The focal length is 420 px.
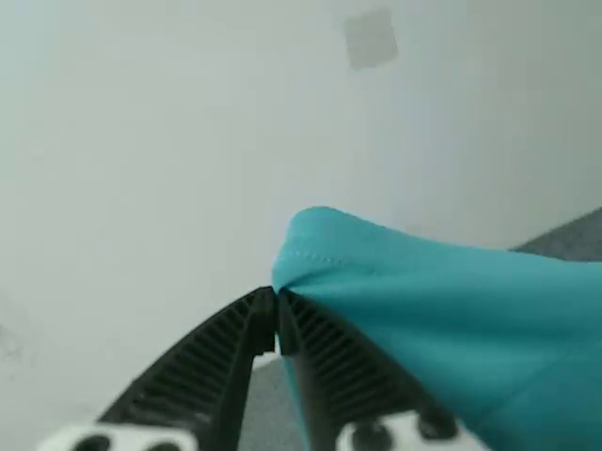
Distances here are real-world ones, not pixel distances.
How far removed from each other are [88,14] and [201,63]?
0.113m

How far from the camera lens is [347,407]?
0.083m

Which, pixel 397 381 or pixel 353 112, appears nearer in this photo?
pixel 397 381

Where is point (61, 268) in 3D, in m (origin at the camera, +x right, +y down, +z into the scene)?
(-0.273, 0.048, 0.489)

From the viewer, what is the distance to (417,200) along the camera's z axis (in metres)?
0.570

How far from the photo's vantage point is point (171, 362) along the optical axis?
96mm

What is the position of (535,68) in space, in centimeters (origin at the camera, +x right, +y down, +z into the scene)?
(28.7, -19.3, 51.8)

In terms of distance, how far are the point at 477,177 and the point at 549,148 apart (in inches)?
4.00

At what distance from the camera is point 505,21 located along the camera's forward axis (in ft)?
1.626

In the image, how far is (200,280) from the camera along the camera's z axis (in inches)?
21.24

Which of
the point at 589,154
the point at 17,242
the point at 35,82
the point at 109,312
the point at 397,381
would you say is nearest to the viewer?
the point at 397,381

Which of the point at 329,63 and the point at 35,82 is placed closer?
the point at 35,82

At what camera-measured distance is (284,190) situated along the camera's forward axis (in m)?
0.523

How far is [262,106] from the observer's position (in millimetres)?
482

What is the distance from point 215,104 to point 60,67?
6.03 inches

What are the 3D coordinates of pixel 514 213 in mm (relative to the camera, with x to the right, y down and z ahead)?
(303, -18, 602)

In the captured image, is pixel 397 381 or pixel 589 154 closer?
pixel 397 381

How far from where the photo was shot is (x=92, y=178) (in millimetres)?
462

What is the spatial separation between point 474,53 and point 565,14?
0.111 m

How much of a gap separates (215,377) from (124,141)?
1.384 ft

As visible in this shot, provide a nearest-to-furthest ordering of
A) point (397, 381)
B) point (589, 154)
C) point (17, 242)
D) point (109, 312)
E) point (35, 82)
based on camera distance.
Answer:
point (397, 381) < point (35, 82) < point (17, 242) < point (109, 312) < point (589, 154)

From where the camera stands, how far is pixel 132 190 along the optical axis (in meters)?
0.477

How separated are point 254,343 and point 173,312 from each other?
461mm
